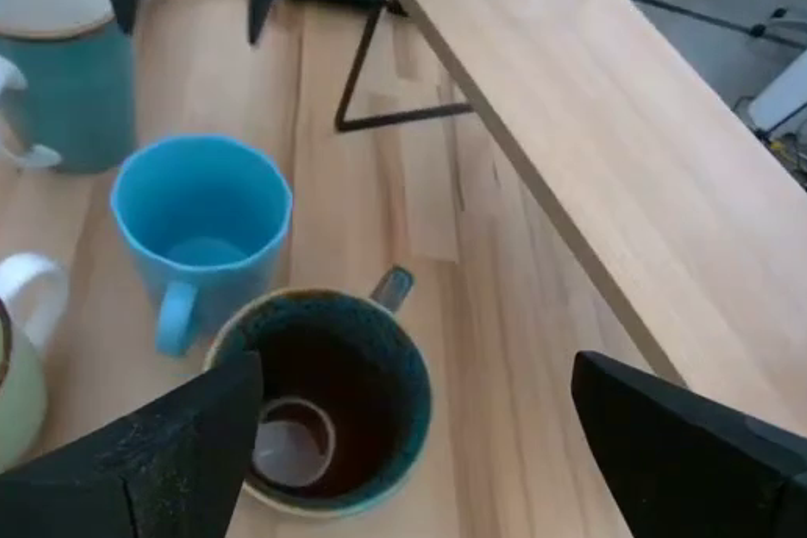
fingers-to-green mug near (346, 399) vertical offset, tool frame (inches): down by 4.3
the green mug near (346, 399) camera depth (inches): 11.5
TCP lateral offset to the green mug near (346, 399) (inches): left by 1.1
